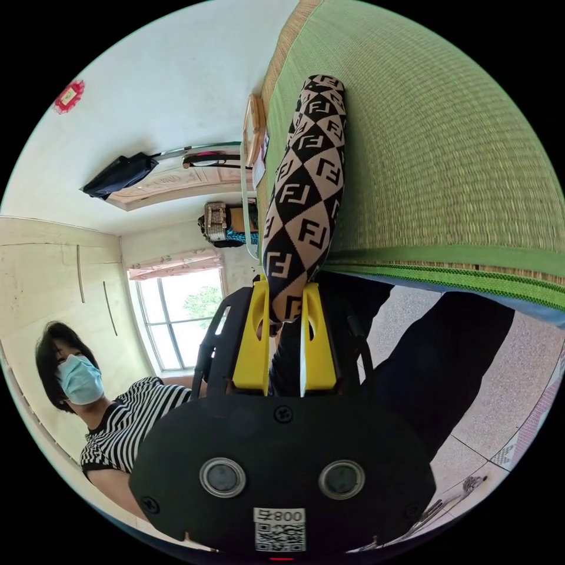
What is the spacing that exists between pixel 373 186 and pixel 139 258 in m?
4.359

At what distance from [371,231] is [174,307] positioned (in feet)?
14.170

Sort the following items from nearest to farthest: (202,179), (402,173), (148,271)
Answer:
(402,173), (202,179), (148,271)

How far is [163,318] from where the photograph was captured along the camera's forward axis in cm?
345.3

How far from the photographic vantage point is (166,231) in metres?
2.897

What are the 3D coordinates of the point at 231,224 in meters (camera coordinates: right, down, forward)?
(-0.918, -1.085, 2.623)

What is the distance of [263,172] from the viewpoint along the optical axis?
0.830 meters

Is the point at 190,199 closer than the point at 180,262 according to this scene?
Yes

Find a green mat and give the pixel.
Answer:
[447, 147]

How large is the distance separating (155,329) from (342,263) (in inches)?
190.29

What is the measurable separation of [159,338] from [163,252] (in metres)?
2.283

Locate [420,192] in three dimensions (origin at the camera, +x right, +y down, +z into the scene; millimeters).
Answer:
(139, -98, 118)

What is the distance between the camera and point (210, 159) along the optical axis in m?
1.185

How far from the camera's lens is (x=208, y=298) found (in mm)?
3590

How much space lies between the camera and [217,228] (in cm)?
248.5

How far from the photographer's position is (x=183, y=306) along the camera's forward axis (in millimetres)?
3508

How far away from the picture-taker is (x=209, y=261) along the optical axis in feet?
10.653

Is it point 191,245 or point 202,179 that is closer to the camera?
point 202,179
